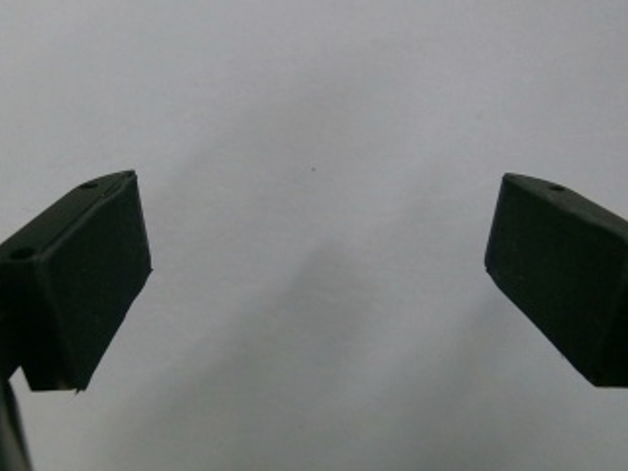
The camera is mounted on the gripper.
Q1. whats closer to the camera pixel (548, 352) or pixel (397, 55)
A1. pixel (548, 352)

Q2. Say the depth of pixel (623, 395). Answer in cm. Write numbers in words.
A2. twelve centimetres

Q3. Can you see whether pixel (256, 97) or pixel (197, 324) is farther from the camera?
A3. pixel (256, 97)

